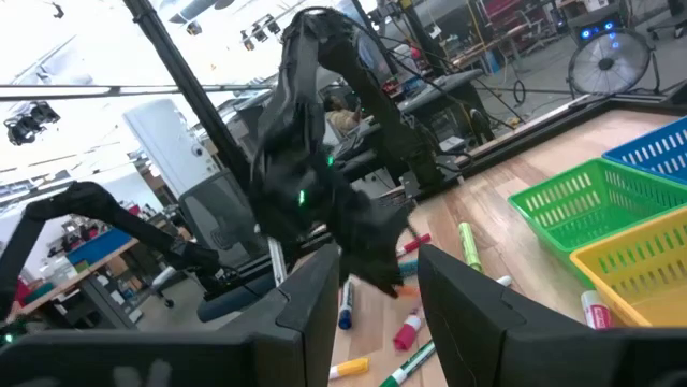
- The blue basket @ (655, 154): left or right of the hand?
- right
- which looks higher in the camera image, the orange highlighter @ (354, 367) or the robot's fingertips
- the robot's fingertips
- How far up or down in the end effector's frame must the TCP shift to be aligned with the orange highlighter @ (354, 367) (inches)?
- down 9.8 in
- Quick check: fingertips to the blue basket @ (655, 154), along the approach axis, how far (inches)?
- 11.4 in
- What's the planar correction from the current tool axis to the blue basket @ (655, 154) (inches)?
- right 13.4 in; down 1.5 in
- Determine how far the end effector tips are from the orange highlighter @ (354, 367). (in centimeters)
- 31.6 cm
